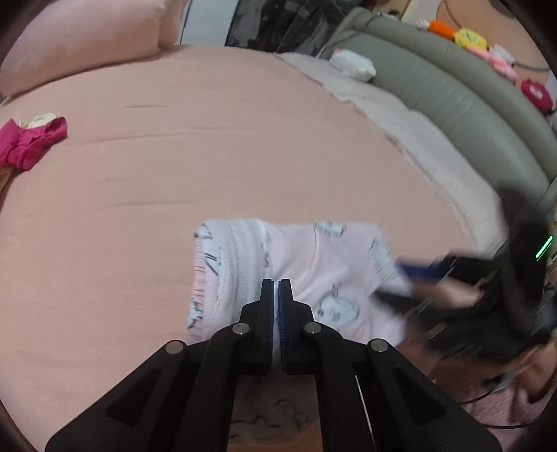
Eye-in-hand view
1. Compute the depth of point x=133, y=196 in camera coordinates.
0.190 m
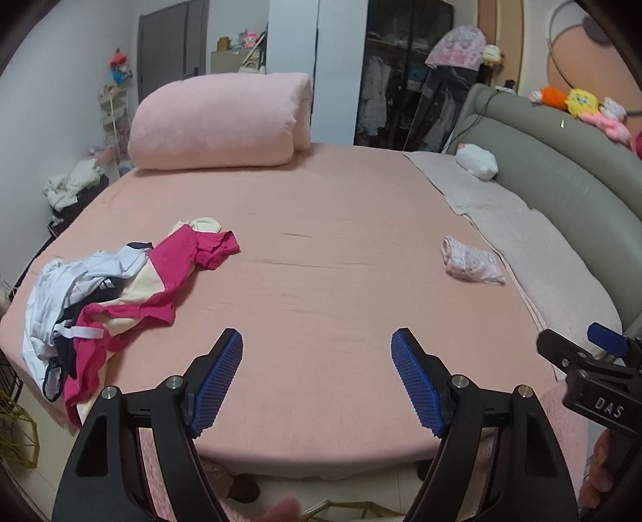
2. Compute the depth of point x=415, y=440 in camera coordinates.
0.275 m
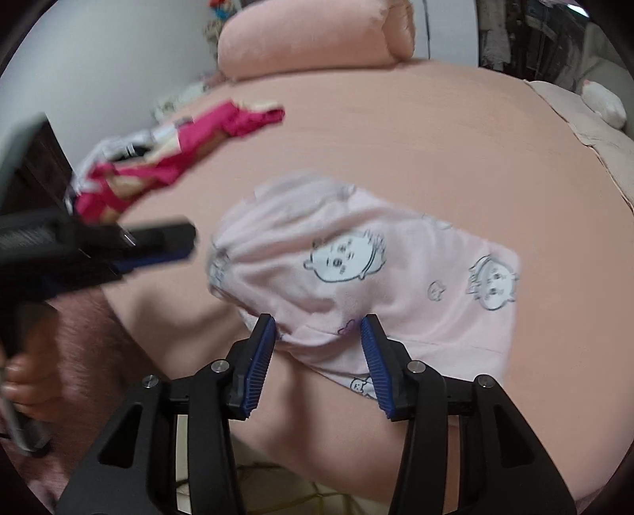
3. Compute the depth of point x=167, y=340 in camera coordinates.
0.179 m
